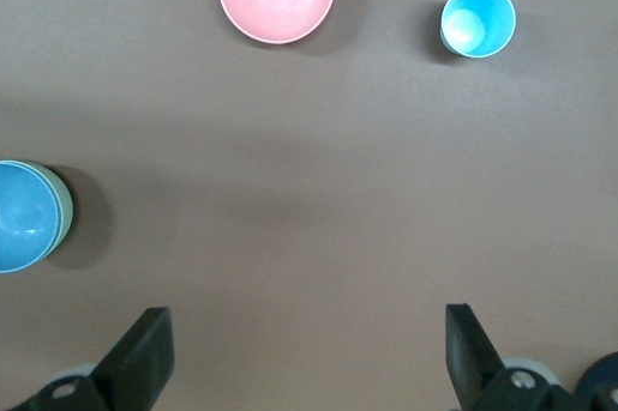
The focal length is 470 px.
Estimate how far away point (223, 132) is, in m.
0.599
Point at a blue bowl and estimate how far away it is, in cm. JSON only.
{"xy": [9, 223], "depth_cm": 59.5}
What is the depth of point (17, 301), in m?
0.646
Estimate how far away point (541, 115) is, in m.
0.570
